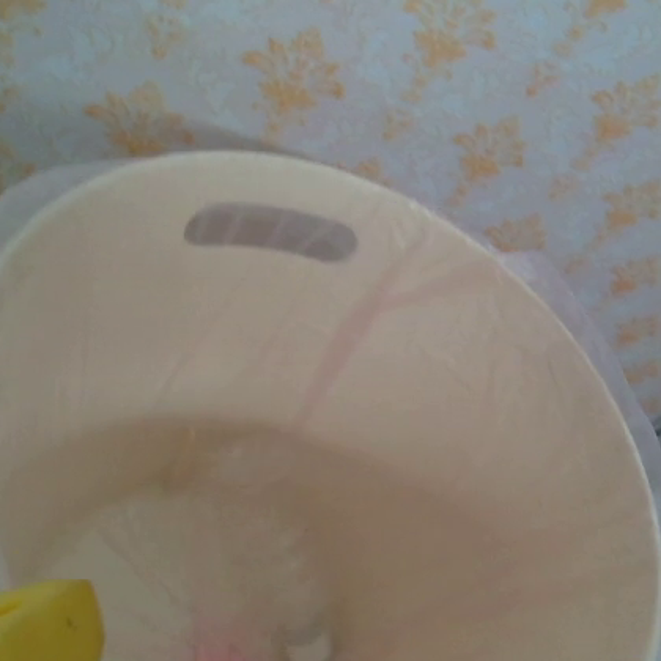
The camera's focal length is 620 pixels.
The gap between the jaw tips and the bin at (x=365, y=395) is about 11.8 inches.
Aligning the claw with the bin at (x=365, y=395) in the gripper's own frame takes 0.8 inches left and 4.3 inches down.
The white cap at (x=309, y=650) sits 16.9 inches from the camera.
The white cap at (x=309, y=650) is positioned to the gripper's left.
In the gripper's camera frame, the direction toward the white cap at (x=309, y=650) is down.
